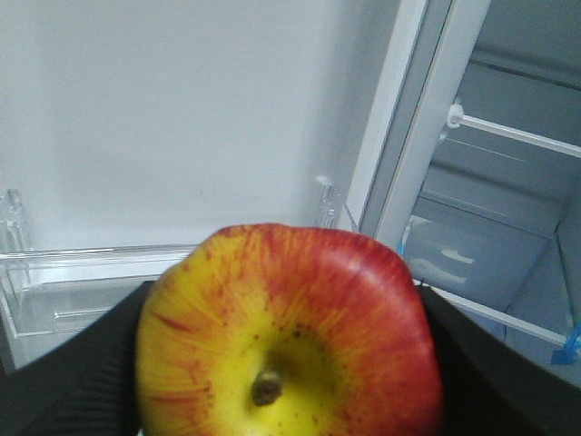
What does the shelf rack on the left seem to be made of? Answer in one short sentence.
It seems to be made of clear plastic.

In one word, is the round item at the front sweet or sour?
Unknown

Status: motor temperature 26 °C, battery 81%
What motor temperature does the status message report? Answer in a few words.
26 °C

What's the depth to the open door at x=182, y=118 (centimeters)?
37.5

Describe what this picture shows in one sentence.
A round red and yellow fruit is close to the camera, between dark blurry gripper fingers, in front of what looks like an open fridge.

Is the point at x=230, y=388 farther from the camera than the point at x=121, y=232, or is it the other way around?
point at x=121, y=232

please estimate depth for the point at x=395, y=117
Answer in centimeters.
39.4

Between the point at x=256, y=263 and the point at x=20, y=214, which is nearer the lens?
point at x=256, y=263

